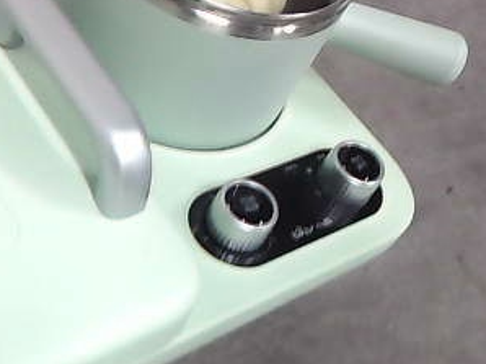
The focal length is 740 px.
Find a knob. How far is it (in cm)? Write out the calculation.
Position in the image: (242, 213)
Edge pixels: (225, 248), (258, 183)
Span in pixels = sqrt((258 - 225)**2 + (248 - 183)**2) = 73 px
True span ~ 3.8 cm
Distance from the camera = focal length * true span / span in pixels = 740 * 3.8 / 73 = 38.5 cm
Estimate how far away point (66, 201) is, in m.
0.321
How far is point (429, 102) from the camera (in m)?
0.597
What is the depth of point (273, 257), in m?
0.378
